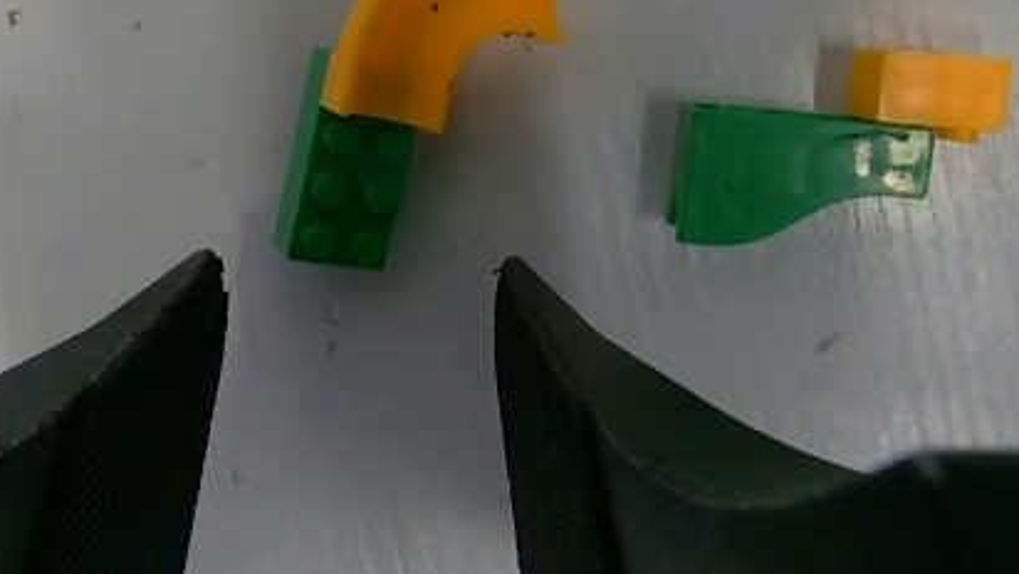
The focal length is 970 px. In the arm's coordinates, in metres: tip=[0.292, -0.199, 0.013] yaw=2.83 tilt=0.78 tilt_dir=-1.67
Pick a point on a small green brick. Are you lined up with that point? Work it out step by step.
Small green brick: at (340, 204)
Going straight down, the gripper lands at: (356, 274)
Gap right in the picture ≈ -0.001 m
Gap up in the picture ≈ 0.011 m
Picture right, in the arm's axes = (cos(yaw), sin(yaw)) = (cos(2.83), sin(2.83)) = (-0.952, 0.307)
Picture up, in the arm's axes = (-sin(yaw), cos(yaw)) = (-0.307, -0.952)
Move = gap right × picture right + gap up × picture up = -0.001 × (-0.952, 0.307) + 0.011 × (-0.307, -0.952) = (-0.002, -0.011) m
Target = tip + move = (0.292, -0.199) + (-0.002, -0.011) = (0.290, -0.210) m
Length of the move = √((-0.002)² + (-0.011)²) = 0.011 m
Lined up (within 0.02 m)? 0.011 < 0.02, so yes
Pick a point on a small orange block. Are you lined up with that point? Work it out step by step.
Small orange block: at (950, 92)
Going straight down, the gripper lands at: (356, 274)
Gap right in the picture ≈ 0.081 m
Gap up in the picture ≈ 0.029 m
Picture right, in the arm's axes = (cos(yaw), sin(yaw)) = (cos(2.83), sin(2.83)) = (-0.952, 0.307)
Picture up, in the arm's axes = (-sin(yaw), cos(yaw)) = (-0.307, -0.952)
Move = gap right × picture right + gap up × picture up = 0.081 × (-0.952, 0.307) + 0.029 × (-0.307, -0.952) = (-0.086, -0.003) m
Target = tip + move = (0.292, -0.199) + (-0.086, -0.003) = (0.206, -0.202) m
Length of the move = √((-0.086)² + (-0.003)²) = 0.086 m
Lined up (within 0.02 m)? 0.086 ≥ 0.02, so no
